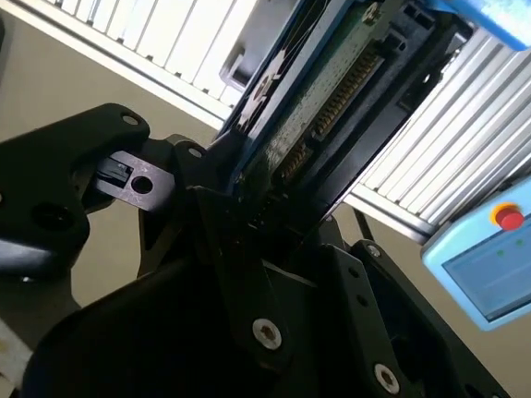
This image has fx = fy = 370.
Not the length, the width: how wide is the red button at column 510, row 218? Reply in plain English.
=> 32 millimetres or so.
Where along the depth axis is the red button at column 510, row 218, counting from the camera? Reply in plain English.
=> Looks like 470 millimetres.
